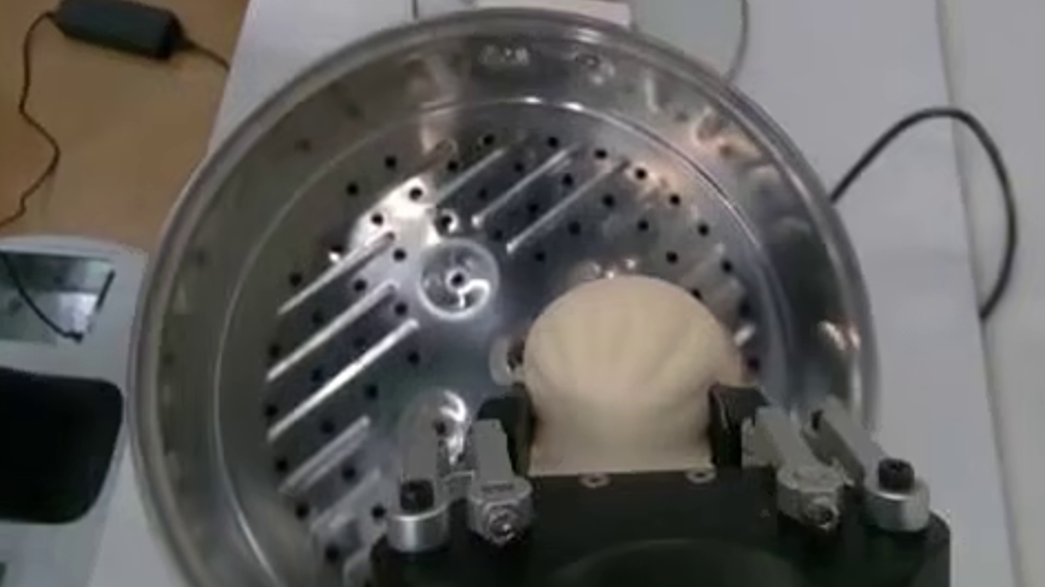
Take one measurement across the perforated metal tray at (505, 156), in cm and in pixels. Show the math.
Physical size ≈ 29.0 cm
Edge pixels: (136, 432), (796, 151)
Size in pixels = √((796 − 136)² + (432 − 151)²) = 717 px
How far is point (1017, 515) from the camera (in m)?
0.499
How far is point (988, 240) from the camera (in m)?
0.548
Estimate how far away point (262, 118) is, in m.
0.312
